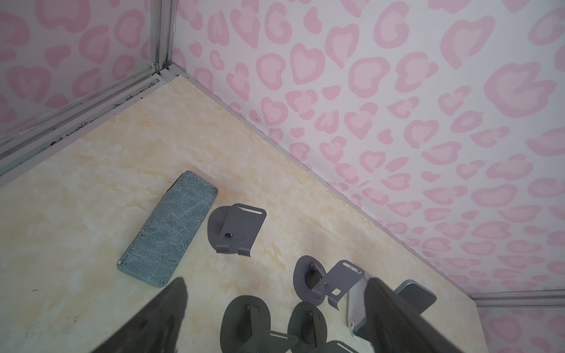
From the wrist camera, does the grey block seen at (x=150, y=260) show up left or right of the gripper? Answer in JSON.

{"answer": "left"}

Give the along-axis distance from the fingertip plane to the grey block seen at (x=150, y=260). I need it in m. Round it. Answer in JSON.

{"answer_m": 0.12}

